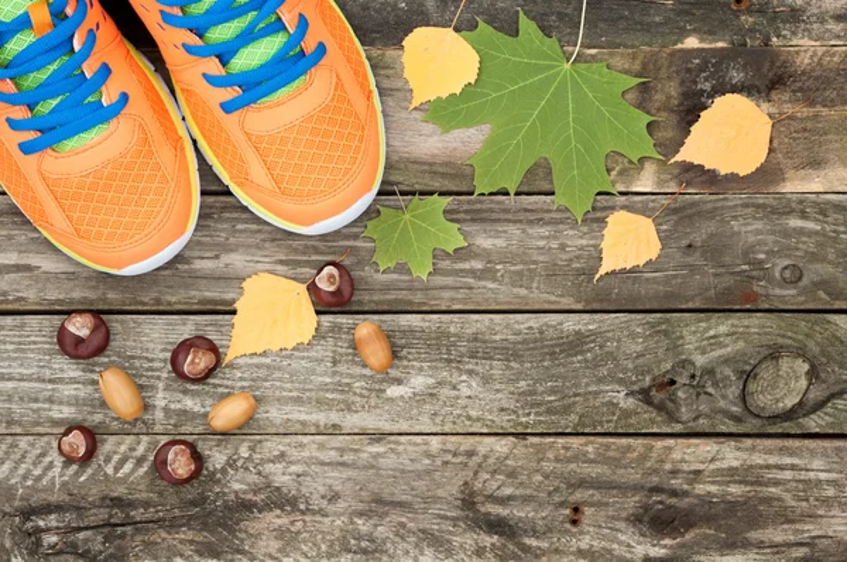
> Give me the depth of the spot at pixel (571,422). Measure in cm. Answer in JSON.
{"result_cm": 75.3}
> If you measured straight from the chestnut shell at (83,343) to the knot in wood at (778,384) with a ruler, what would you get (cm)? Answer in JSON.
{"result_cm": 41.5}
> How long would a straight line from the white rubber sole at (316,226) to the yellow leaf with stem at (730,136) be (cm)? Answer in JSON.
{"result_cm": 25.7}
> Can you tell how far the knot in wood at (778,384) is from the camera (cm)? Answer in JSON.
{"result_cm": 74.9}
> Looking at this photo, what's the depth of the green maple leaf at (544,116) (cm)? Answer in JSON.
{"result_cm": 72.4}
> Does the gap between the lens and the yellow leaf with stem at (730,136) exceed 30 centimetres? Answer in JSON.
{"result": true}
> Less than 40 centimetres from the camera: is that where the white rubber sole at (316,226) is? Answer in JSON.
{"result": false}
